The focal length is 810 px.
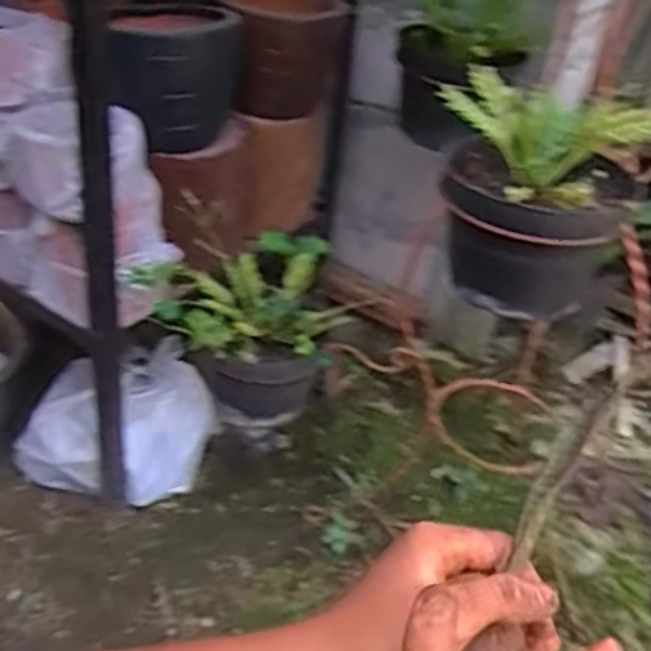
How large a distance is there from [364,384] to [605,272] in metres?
0.48

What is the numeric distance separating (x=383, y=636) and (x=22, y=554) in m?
0.94

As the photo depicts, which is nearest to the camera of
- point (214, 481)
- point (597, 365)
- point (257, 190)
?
point (257, 190)

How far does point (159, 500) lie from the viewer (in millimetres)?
1217

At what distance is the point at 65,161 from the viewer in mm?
886

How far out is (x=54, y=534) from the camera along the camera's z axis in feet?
3.88

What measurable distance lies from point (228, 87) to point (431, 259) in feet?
1.59

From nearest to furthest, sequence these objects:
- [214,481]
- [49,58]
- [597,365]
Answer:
[49,58]
[214,481]
[597,365]

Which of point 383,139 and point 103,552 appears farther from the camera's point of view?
point 383,139

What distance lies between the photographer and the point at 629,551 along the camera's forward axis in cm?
127.0

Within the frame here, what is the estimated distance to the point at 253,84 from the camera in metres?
1.07

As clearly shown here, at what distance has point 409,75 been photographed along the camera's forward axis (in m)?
1.06

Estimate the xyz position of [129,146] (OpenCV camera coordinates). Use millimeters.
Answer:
(-235, -215, 967)

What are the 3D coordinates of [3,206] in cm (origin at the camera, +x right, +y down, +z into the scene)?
(-41.3, -15.2, 103.9)

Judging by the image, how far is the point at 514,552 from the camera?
0.41 m

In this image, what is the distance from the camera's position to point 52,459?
1192 millimetres

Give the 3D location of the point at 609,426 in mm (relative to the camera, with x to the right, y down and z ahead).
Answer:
(515, 182, 1463)

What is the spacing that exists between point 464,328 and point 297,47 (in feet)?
2.30

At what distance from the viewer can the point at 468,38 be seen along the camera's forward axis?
3.311ft

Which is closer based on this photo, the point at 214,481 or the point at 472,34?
the point at 472,34

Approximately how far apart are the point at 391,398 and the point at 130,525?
526mm

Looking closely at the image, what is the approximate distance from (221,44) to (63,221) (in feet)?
0.95

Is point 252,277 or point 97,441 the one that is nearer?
point 252,277
